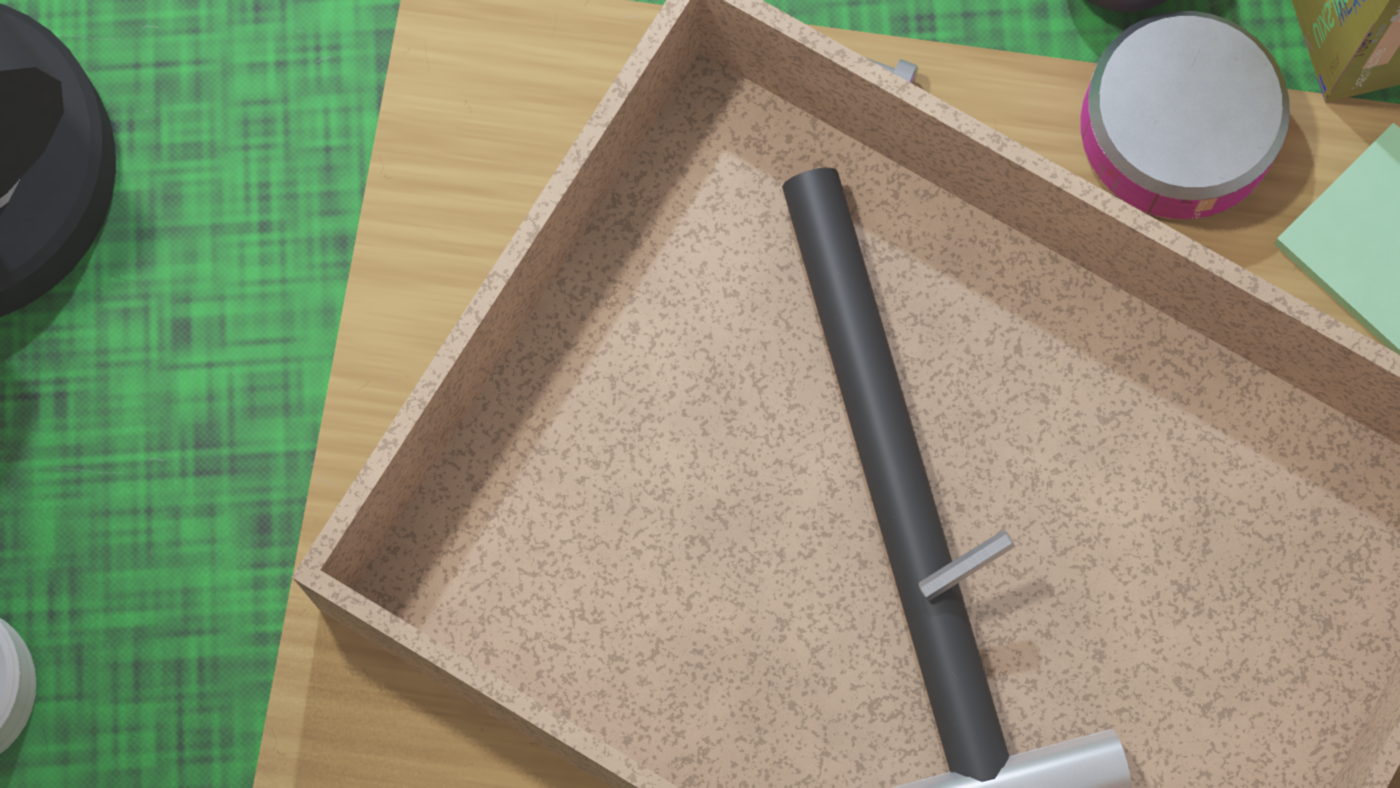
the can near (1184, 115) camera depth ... 110.3 centimeters.
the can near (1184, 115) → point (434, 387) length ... 33.6 centimeters.
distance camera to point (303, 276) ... 112.4 centimeters.
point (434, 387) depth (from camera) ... 103.3 centimeters.
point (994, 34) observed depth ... 115.0 centimeters.
